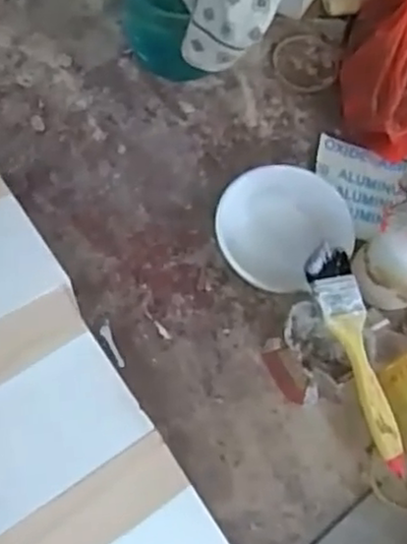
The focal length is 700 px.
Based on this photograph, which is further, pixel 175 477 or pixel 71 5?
pixel 71 5

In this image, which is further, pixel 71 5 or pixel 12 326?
pixel 71 5

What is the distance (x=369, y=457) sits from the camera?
22.69 inches

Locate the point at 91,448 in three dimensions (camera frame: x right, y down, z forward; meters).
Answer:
(-0.070, 0.110, 0.446)

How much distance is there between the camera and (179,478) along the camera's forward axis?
442 mm

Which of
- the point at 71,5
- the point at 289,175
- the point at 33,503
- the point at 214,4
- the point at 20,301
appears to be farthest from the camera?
the point at 71,5

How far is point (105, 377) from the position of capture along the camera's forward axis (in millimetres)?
460

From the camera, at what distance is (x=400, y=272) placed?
561mm

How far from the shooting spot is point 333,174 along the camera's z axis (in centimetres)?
66.0

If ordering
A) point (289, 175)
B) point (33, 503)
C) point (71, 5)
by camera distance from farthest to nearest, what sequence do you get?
1. point (71, 5)
2. point (289, 175)
3. point (33, 503)

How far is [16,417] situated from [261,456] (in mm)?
205

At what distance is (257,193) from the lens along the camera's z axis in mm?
612

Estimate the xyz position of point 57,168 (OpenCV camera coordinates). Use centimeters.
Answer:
(-13.6, -9.6, 64.4)

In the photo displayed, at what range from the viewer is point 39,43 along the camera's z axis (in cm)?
69.1

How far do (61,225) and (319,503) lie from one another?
12.47 inches

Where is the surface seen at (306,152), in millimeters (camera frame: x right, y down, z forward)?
(97, -114, 667)

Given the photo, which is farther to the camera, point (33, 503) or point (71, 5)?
point (71, 5)

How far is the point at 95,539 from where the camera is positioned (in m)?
0.425

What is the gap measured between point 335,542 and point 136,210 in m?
0.319

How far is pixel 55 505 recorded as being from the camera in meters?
0.431

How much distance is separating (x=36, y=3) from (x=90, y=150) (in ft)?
0.623

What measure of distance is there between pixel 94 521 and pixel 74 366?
9.5cm

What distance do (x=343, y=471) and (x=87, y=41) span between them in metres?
0.469
